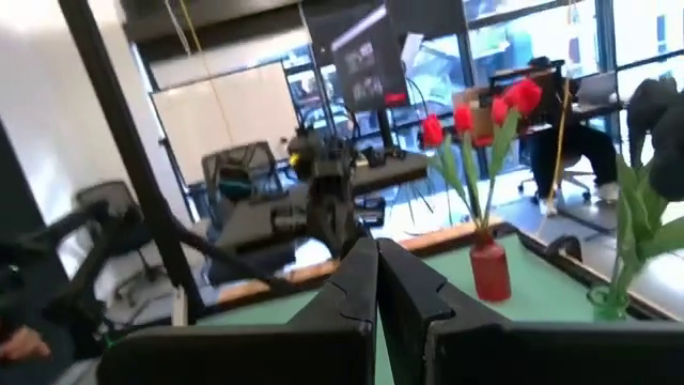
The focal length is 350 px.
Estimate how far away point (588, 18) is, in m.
3.749
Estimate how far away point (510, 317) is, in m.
0.546
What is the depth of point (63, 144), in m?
3.133
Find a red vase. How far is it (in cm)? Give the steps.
Position in the image: (487, 261)
Endpoints: (484, 234), (495, 300)
Span in pixels = √((495 - 484)² + (300 - 234)²) = 67 px
Actual span ≈ 11.6 cm
Distance from the camera = focal length · actual span / span in pixels = 350 · 11.6 / 67 = 60.6 cm
